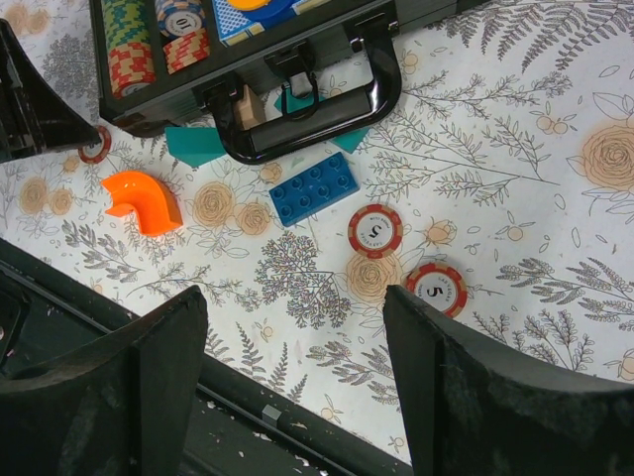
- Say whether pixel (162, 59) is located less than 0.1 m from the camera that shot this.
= No
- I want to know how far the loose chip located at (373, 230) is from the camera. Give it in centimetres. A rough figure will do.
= 31
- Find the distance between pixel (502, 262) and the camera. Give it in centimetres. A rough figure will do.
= 29
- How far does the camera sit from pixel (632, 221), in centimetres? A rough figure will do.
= 27
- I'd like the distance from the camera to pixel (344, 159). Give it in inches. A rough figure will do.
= 13
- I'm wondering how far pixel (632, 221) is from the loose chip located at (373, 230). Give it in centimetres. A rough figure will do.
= 16
